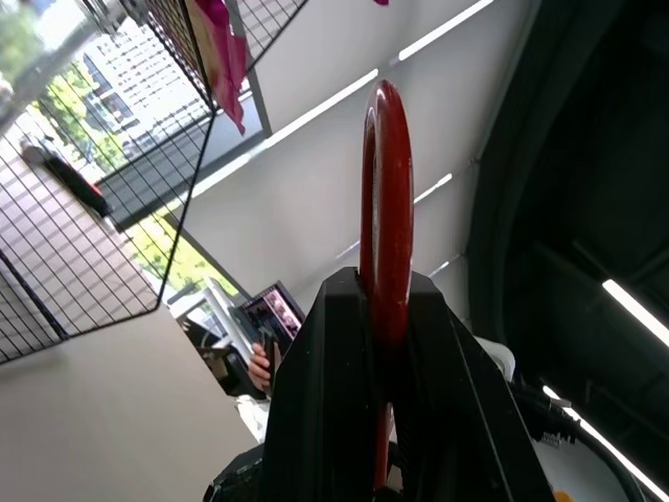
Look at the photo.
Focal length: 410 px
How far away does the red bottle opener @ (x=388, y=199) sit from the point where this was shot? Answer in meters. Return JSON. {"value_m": 0.067}
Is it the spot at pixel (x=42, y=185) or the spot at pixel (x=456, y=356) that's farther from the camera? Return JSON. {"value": "spot at pixel (x=42, y=185)"}
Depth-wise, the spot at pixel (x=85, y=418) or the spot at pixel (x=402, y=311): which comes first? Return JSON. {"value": "spot at pixel (x=402, y=311)"}
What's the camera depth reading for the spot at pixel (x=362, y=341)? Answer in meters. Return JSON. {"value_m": 0.067}
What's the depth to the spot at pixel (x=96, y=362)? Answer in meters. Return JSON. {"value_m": 0.337}
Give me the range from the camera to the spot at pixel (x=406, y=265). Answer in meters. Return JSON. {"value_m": 0.069}
